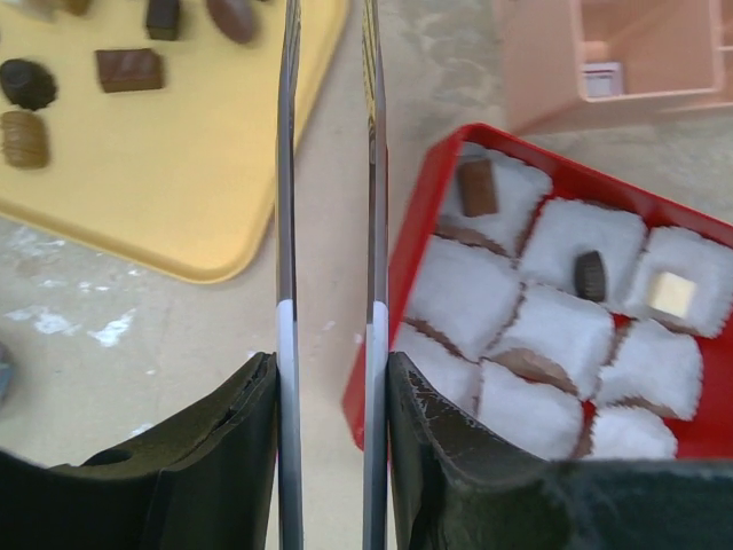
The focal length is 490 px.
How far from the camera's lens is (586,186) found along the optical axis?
1.037ft

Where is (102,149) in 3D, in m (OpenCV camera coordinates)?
(-0.161, -0.076, 0.296)

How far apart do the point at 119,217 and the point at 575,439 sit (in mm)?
339

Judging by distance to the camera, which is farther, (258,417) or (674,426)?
(674,426)

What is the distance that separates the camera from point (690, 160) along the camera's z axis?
0.367 metres

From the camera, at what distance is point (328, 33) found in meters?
0.311

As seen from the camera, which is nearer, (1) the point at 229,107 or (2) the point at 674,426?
(1) the point at 229,107

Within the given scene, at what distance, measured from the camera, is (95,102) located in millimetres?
294

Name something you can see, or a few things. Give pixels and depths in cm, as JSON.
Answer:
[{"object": "cream square", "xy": [674, 293], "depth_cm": 34.9}, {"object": "brown bar", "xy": [477, 187], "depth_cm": 32.1}]

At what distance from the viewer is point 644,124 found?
356mm

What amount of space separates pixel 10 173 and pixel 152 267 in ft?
0.331

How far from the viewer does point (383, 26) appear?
0.324 m

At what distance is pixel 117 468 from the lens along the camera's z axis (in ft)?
0.200

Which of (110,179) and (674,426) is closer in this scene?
(110,179)

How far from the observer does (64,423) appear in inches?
11.93

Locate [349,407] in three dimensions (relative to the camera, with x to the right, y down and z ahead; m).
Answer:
(-0.011, 0.085, 0.317)

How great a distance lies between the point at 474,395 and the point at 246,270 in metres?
0.172

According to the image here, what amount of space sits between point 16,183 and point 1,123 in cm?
3.5
